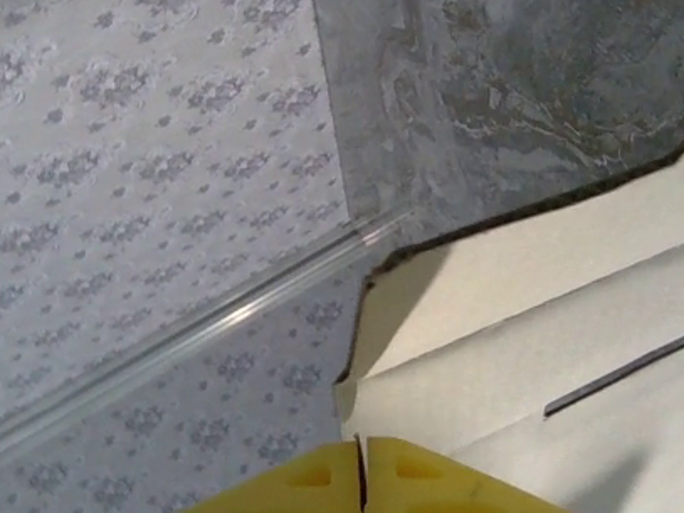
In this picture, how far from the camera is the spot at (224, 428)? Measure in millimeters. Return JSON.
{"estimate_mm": 820}
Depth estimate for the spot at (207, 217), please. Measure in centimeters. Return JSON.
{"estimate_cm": 68.1}
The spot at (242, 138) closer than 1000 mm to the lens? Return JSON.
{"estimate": true}
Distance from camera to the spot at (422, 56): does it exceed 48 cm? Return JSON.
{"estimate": false}
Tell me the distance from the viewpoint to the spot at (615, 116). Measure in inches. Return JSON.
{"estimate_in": 9.2}
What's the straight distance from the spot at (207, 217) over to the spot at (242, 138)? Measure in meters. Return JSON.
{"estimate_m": 0.114}
